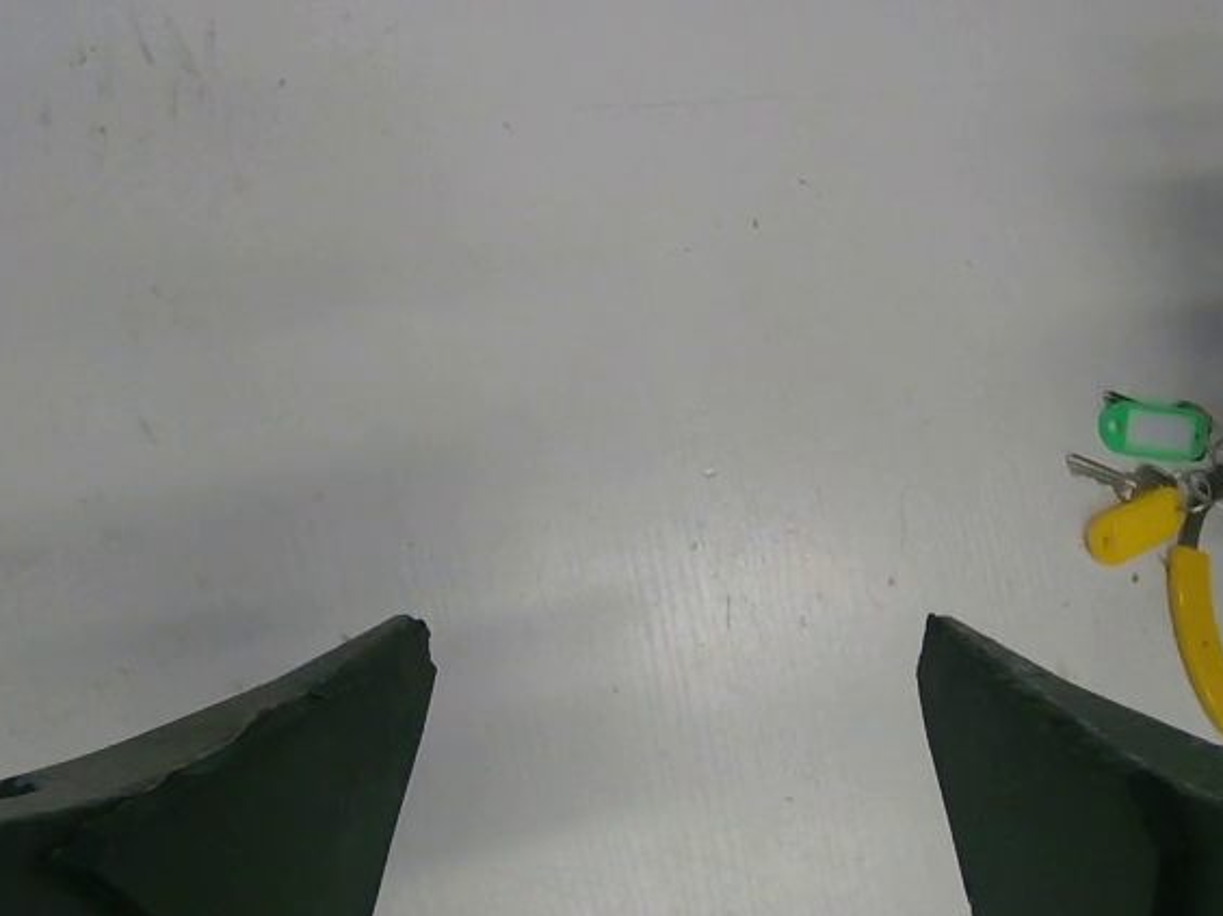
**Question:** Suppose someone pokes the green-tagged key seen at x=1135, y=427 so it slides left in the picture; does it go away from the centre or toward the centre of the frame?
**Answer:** toward the centre

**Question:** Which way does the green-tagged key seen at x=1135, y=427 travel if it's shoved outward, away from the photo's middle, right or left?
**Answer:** right

